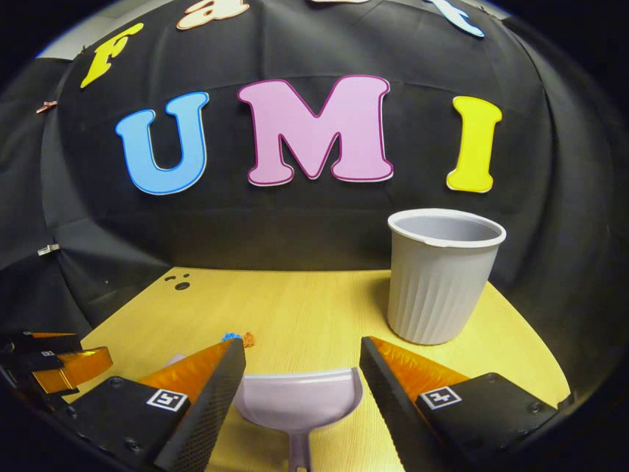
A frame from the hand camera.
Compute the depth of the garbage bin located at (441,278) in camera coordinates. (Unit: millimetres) Approximately 314 mm.
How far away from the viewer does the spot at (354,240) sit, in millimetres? Estimated at 634 mm.
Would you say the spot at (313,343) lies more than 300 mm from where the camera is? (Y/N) Y.
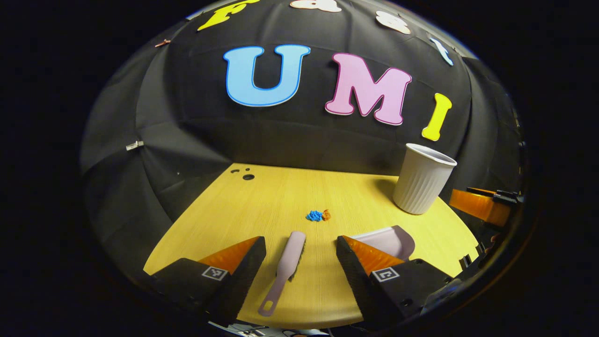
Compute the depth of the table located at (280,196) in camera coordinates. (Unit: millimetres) Approximately 527 mm.
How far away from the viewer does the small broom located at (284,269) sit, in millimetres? Estimated at 215 mm.
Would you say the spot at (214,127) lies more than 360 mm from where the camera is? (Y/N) Y.
